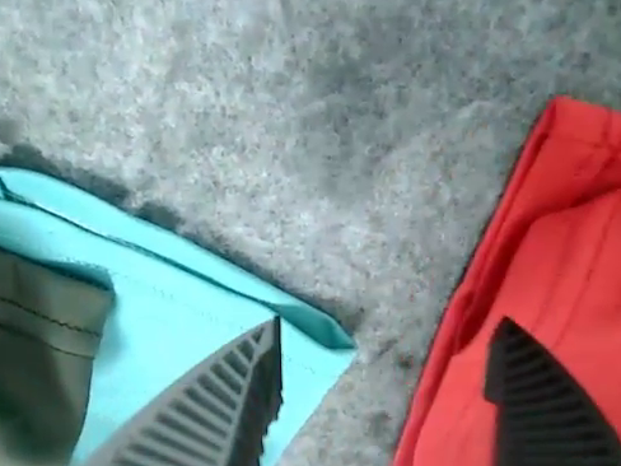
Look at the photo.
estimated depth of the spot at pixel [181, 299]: 6.2 inches
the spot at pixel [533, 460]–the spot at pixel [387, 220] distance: 3.2 inches
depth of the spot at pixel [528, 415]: 3.7 inches
